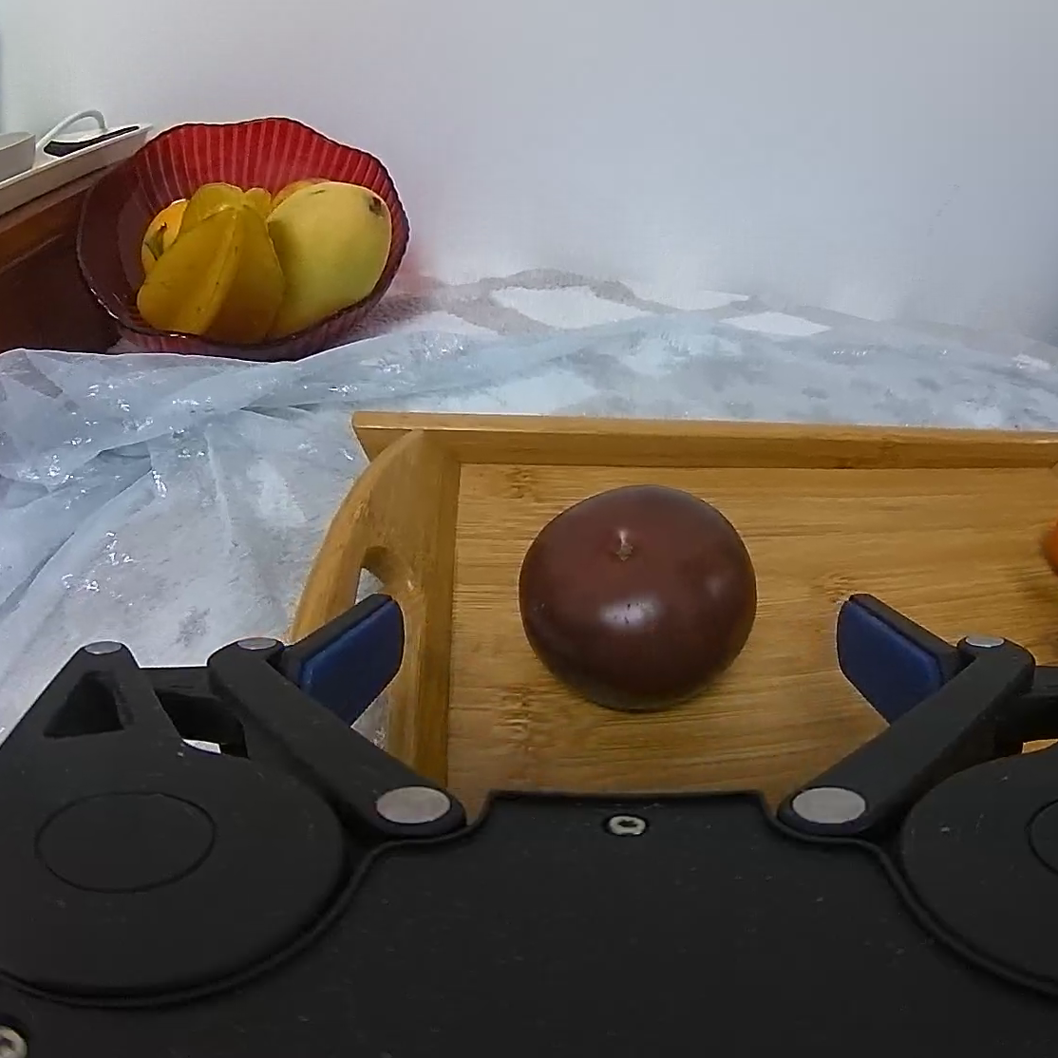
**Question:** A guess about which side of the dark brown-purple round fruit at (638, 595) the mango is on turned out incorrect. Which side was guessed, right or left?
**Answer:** right

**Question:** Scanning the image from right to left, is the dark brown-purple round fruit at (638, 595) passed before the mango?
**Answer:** yes

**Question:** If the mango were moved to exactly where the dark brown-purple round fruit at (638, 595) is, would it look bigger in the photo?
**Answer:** yes

